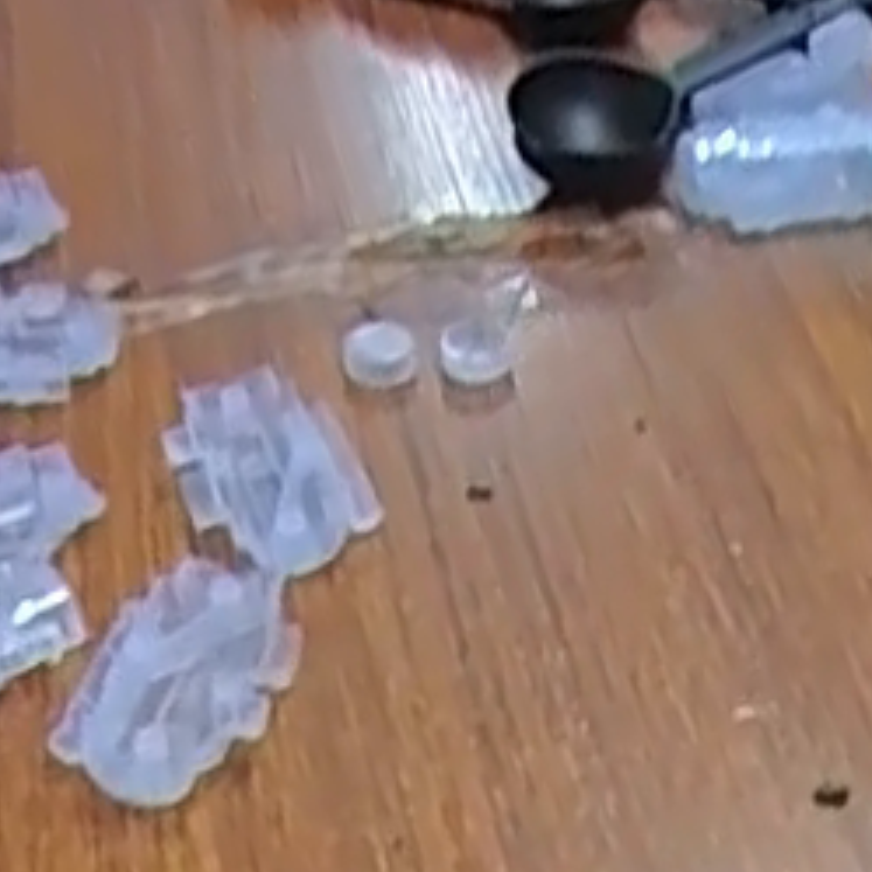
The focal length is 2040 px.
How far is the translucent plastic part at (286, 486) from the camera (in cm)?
52.4
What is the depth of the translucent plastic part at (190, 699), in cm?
46.4
